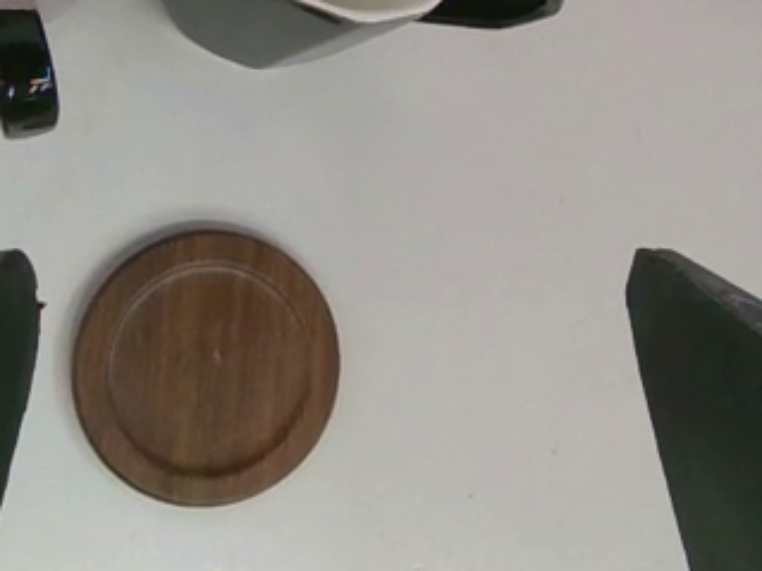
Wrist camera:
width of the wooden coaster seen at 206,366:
89 mm
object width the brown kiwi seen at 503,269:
not visible
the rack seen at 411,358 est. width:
not in frame
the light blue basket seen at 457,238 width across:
not in the image
